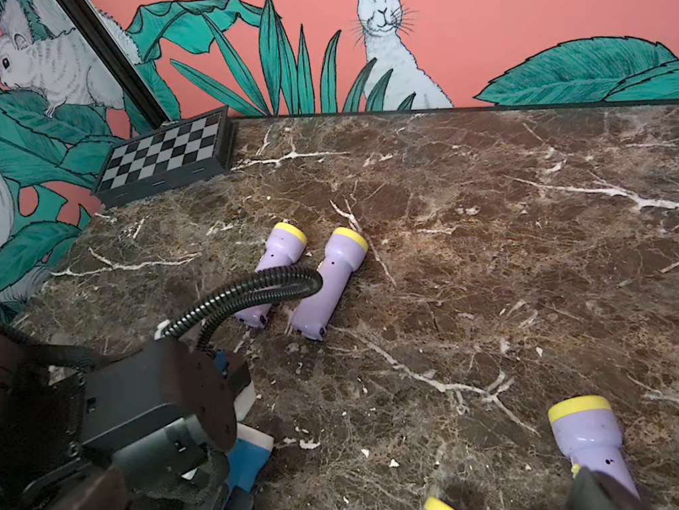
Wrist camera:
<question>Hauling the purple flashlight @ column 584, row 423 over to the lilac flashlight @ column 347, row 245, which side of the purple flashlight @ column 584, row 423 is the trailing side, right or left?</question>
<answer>right</answer>
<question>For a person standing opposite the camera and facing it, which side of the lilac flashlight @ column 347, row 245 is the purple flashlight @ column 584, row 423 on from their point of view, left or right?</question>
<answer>left</answer>
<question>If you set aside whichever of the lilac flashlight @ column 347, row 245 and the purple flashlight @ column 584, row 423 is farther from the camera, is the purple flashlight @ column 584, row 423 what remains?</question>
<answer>yes</answer>
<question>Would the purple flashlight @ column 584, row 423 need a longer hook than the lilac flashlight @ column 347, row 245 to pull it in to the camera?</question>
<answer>no</answer>
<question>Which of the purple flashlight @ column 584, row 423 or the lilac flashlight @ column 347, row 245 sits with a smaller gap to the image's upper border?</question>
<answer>the lilac flashlight</answer>
